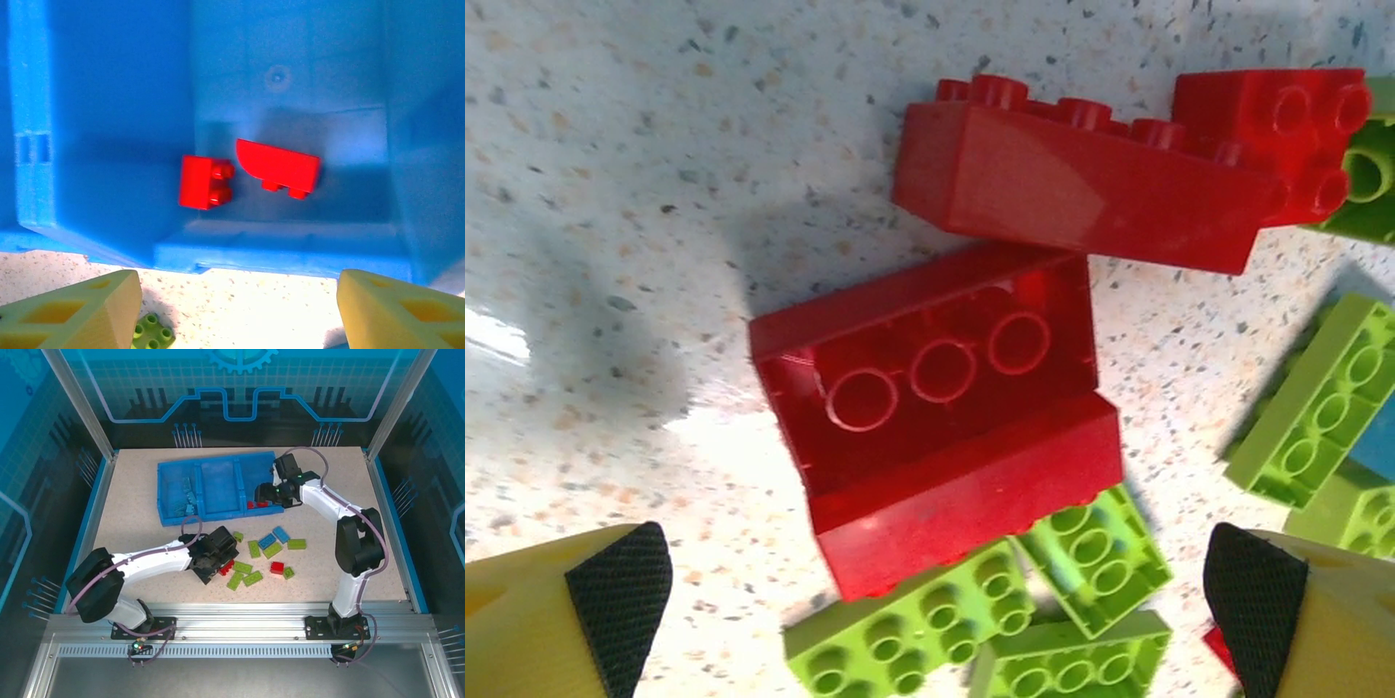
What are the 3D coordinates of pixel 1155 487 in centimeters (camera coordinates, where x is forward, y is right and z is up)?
(17.2, 6.9, -4.2)

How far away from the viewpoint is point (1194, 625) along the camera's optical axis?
0.208m

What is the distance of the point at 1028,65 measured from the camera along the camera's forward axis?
11.2 cm

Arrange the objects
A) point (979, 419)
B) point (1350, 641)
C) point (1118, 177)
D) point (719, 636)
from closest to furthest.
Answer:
point (1350, 641) < point (1118, 177) < point (979, 419) < point (719, 636)

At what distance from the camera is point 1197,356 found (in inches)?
6.19

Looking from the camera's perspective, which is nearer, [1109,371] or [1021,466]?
[1021,466]

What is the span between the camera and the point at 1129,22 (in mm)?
116

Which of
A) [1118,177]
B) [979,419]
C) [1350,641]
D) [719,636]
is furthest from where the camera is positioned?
[719,636]

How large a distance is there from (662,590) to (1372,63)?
0.637 feet

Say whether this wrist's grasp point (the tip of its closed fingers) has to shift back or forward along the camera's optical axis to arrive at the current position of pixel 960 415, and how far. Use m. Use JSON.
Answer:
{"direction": "forward", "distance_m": 0.021}

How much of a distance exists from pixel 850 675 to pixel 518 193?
13.4 cm

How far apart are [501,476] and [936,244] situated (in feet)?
0.321

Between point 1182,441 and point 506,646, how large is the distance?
0.531 ft

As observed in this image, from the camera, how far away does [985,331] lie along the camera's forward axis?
10.7cm

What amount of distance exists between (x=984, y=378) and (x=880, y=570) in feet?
0.137

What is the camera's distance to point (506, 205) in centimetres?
9.4

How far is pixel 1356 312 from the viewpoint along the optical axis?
0.508 ft

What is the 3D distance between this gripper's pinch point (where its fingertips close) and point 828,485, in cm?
2.8

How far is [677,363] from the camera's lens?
0.112 metres

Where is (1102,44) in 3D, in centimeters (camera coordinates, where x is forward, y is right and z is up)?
(11.5, 3.5, 6.2)

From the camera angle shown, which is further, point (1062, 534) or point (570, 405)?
point (1062, 534)

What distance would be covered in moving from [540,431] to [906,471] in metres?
0.071

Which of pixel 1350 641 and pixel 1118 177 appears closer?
pixel 1350 641

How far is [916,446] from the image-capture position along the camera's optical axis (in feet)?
0.369

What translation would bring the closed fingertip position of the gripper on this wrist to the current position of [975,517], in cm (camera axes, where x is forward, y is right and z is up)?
(1.8, 0.8, 0.1)

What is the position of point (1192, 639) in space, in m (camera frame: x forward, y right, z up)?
(0.211, 0.099, -0.110)

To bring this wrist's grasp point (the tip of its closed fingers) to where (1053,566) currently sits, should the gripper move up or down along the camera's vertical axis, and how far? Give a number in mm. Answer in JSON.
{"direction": "down", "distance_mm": 28}
